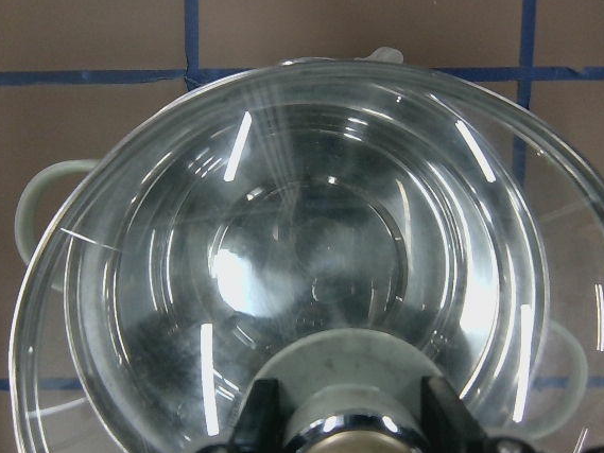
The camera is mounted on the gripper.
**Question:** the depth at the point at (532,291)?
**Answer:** 9.9 inches

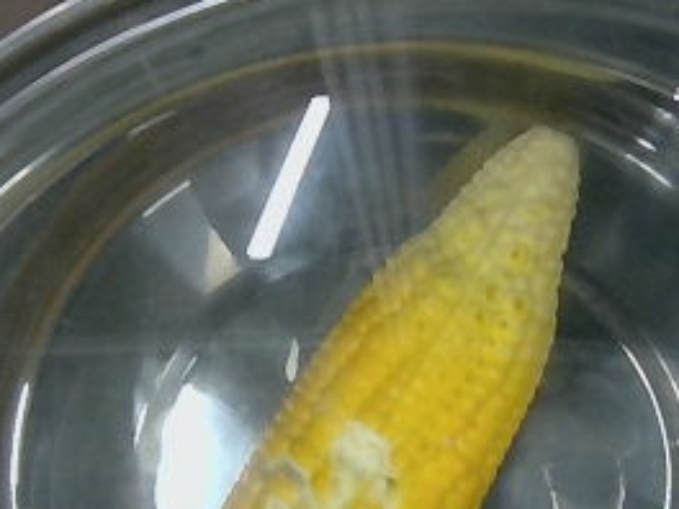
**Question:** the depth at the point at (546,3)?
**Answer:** 7.7 inches

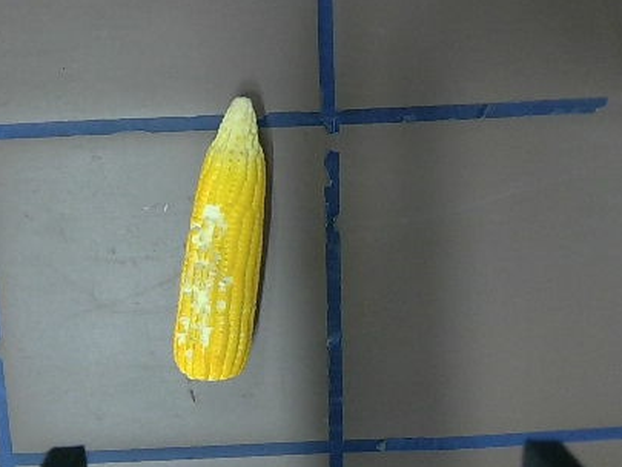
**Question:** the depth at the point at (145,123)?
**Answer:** 18.2 inches

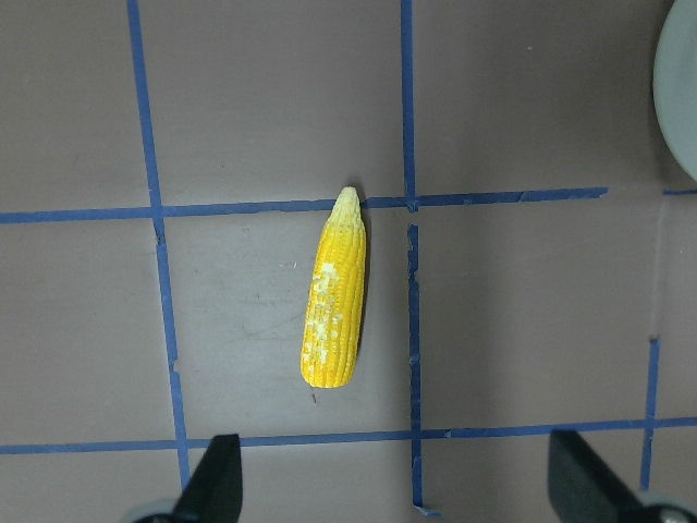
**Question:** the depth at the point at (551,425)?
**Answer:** 20.4 inches

